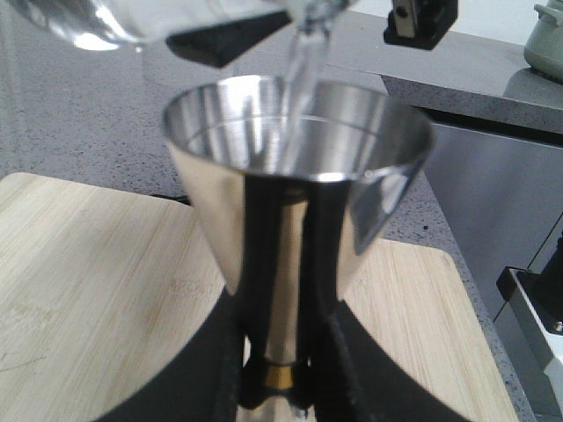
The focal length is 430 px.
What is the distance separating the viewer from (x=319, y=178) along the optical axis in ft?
0.210

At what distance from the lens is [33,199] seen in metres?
0.250

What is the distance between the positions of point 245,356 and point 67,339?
5.24 inches

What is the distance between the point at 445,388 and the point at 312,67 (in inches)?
6.45

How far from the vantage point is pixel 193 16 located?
87mm

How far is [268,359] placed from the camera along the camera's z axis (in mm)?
83

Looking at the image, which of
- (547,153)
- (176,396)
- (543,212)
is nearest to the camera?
(176,396)

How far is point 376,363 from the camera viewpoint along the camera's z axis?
0.073 metres

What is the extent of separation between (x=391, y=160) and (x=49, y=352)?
0.504 feet

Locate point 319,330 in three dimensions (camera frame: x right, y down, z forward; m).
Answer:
(0.007, 0.027, 0.086)

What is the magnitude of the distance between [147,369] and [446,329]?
0.148 meters

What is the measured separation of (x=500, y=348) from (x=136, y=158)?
27.7 cm

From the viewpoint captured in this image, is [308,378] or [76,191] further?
[76,191]

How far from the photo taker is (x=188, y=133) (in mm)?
99

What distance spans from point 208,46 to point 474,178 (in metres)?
0.808

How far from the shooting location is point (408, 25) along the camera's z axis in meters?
0.150

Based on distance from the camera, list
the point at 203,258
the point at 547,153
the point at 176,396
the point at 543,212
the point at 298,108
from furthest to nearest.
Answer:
the point at 543,212, the point at 547,153, the point at 203,258, the point at 298,108, the point at 176,396

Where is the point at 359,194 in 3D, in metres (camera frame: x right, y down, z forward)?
(0.012, 0.000, 0.067)

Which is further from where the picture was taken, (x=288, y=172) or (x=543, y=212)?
(x=543, y=212)

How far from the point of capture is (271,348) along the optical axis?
0.273ft

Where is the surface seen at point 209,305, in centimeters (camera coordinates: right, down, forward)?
(-3.5, 5.4, 20.8)

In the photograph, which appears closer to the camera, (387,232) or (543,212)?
(387,232)

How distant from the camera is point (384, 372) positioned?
0.231 ft
